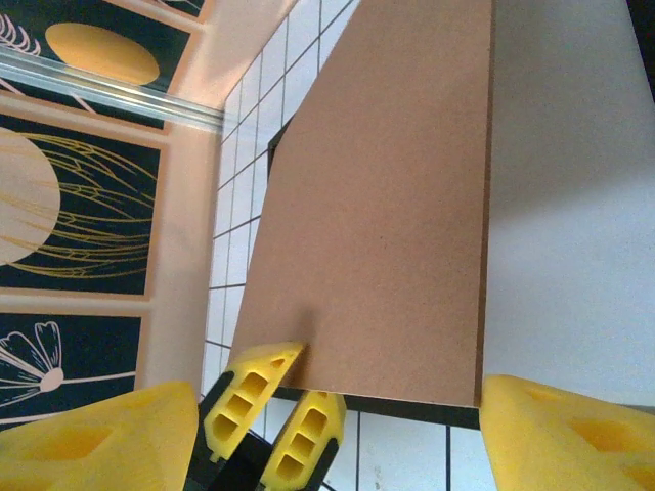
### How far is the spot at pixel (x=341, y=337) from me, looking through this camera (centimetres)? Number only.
17.7

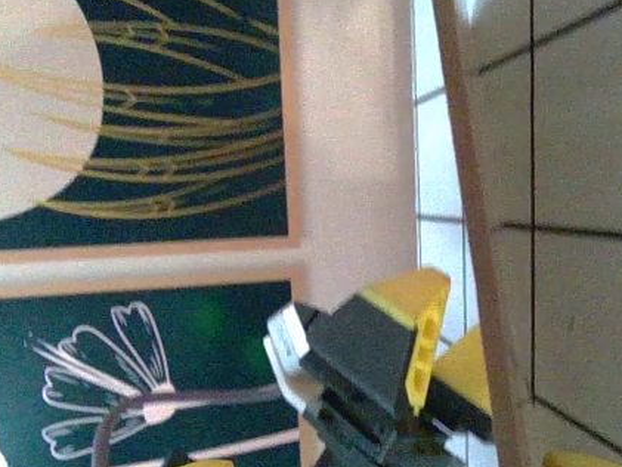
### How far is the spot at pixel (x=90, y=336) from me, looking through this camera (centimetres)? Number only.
56.6

